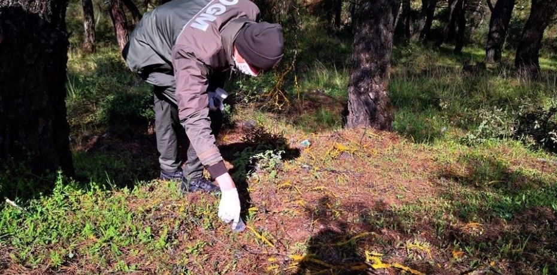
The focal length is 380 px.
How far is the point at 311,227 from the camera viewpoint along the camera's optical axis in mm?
2713

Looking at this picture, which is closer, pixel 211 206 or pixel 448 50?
pixel 211 206

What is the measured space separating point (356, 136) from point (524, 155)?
72.9 inches

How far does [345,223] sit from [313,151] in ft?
4.57

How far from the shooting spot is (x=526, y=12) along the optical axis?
20.3 metres

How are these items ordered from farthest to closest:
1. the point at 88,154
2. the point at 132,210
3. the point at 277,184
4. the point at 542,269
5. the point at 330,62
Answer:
the point at 330,62, the point at 88,154, the point at 277,184, the point at 132,210, the point at 542,269

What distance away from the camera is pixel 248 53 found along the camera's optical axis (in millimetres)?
2445

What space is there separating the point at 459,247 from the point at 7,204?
2978 mm

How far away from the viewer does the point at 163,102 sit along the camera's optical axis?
10.5ft

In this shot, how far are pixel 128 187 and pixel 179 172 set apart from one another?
45 cm

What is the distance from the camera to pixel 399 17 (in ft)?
68.6

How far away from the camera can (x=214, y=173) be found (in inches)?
94.3

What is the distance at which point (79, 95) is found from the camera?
5.59 m

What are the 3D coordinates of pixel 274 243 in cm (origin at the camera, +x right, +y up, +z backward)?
(-3, -73, -257)

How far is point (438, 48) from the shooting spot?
1499 centimetres

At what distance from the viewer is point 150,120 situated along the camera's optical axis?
4.83 metres

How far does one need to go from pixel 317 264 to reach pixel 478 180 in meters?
1.98

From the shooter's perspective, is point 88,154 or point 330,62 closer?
point 88,154

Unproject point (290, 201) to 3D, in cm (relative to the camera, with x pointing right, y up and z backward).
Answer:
(10, -52, -305)

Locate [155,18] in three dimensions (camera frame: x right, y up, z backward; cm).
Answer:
(-95, 92, -290)

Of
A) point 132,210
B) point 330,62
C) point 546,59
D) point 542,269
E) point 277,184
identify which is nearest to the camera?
point 542,269

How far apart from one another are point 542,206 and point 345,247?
5.34 ft

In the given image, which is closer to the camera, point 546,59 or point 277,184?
point 277,184
